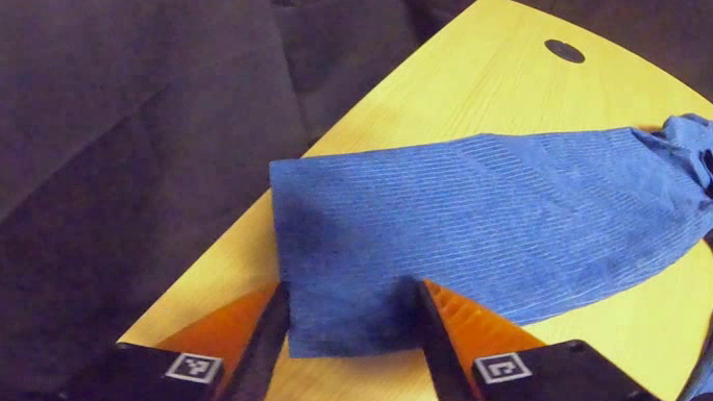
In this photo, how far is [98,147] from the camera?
36.9 cm

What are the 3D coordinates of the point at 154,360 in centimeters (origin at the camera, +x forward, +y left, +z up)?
(7.6, 6.0, -5.7)

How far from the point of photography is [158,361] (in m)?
0.076

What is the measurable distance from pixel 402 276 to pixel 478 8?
1.316ft

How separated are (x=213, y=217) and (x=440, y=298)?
57.9cm

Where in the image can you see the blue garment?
(516, 219)

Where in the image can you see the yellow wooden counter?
[412, 104]

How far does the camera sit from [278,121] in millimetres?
580

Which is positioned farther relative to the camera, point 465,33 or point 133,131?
point 133,131

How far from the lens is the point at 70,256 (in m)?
0.399

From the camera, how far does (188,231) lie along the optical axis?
59.0cm

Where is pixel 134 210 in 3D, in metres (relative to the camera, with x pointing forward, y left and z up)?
(0.477, 0.375, -0.028)

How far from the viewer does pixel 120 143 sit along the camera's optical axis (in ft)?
1.294

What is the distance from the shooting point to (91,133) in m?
0.348

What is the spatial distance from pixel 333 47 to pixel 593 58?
17.31 inches

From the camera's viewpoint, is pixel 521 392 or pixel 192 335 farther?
pixel 192 335

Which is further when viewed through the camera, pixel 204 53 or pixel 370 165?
pixel 204 53

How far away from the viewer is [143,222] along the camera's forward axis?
0.503 meters

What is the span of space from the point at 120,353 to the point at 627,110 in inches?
16.65
